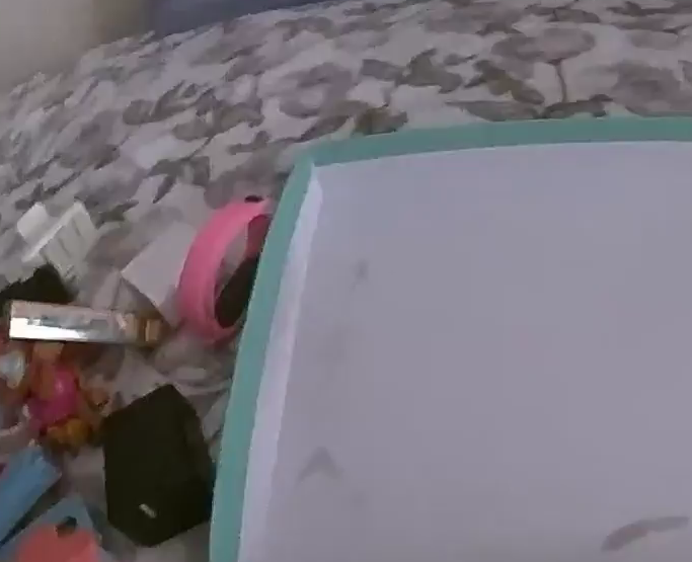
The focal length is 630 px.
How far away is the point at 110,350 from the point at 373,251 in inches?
5.68

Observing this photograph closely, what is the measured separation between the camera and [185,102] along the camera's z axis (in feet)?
1.530

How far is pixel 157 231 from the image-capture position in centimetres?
36.3

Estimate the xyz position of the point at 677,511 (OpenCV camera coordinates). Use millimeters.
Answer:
(110, 77, 178)

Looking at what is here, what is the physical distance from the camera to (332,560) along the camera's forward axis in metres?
0.204

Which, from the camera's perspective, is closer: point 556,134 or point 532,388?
point 532,388

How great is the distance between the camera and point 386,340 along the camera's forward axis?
0.259 m

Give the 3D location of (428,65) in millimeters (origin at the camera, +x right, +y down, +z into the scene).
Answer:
(48, -147, 405)

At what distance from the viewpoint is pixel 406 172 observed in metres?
0.317

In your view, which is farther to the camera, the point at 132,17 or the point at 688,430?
the point at 132,17

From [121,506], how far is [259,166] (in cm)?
22.0

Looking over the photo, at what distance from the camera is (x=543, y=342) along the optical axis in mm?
237

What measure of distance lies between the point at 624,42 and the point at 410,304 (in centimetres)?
26.4

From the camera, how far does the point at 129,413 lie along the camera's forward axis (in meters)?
0.244

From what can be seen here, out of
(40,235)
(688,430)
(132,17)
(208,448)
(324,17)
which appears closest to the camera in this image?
(688,430)

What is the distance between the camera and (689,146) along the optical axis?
27.6 cm

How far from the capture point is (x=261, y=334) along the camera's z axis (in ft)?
0.832

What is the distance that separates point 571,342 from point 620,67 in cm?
22.4

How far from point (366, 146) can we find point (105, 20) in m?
0.528

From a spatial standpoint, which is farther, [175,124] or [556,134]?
[175,124]

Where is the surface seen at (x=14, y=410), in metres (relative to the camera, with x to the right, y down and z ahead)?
(-0.169, 0.053, 0.276)

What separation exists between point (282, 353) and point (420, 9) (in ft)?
1.100

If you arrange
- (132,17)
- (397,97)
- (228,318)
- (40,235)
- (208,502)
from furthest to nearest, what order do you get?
1. (132,17)
2. (397,97)
3. (40,235)
4. (228,318)
5. (208,502)
